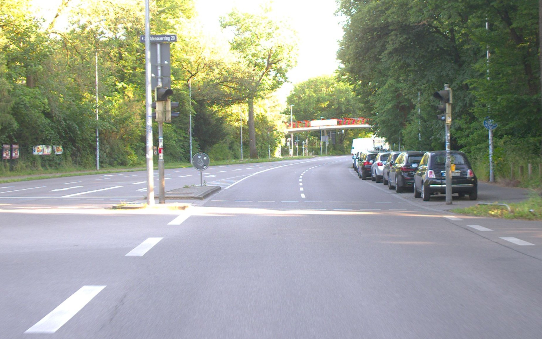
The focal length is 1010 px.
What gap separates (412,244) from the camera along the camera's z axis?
53.0 feet

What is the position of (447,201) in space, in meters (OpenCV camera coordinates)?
(4.98, 0.89, 28.49)

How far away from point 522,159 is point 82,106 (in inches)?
1368

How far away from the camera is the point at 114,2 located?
215ft

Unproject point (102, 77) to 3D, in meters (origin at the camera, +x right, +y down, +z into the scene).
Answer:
(-11.11, -6.03, 66.37)

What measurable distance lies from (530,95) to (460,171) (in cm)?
851

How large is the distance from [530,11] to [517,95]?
3.64m

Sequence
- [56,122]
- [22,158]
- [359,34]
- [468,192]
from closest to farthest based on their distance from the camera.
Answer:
[468,192], [359,34], [22,158], [56,122]

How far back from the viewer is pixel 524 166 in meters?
39.2

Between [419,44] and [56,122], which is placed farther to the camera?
[56,122]

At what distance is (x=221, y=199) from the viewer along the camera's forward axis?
29684 mm

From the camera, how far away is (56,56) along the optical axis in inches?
2315

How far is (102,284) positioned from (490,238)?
8117 millimetres

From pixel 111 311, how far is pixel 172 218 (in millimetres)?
12039

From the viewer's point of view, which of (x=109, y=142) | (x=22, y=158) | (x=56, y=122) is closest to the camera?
(x=22, y=158)

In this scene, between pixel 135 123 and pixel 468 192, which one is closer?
pixel 468 192

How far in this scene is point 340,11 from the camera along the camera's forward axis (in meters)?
51.2

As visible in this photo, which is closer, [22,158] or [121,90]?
[22,158]

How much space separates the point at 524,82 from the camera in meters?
38.9

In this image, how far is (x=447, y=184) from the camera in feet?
97.3

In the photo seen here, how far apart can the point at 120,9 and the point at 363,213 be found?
4534 centimetres

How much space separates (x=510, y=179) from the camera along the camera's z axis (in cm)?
3838

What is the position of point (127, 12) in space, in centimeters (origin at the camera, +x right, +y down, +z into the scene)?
(-940, -1019, 6616)
